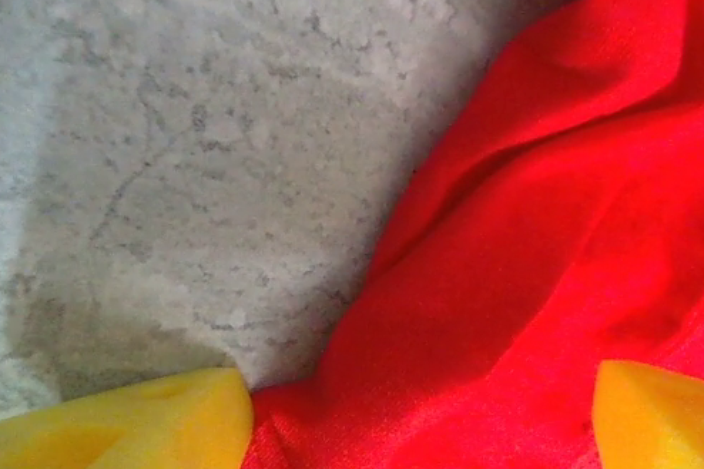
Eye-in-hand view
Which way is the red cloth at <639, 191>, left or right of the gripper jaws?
right
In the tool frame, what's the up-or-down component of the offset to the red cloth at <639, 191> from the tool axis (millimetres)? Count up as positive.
+24
